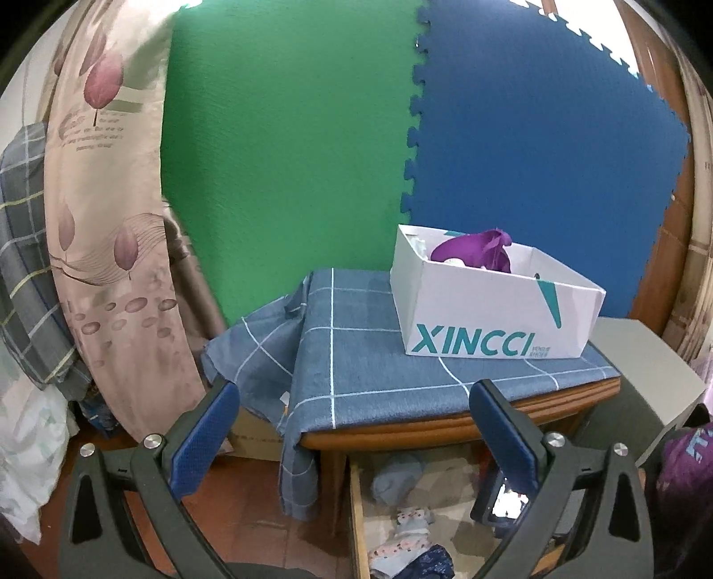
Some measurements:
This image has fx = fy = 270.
What's the depth of the spot at (x=538, y=118) in this frame?
16.9 inches.
the depth at the spot at (x=523, y=442)?
2.5 inches.
Could you estimate how far the spot at (x=346, y=492) is from the camera?
12.8 inches.
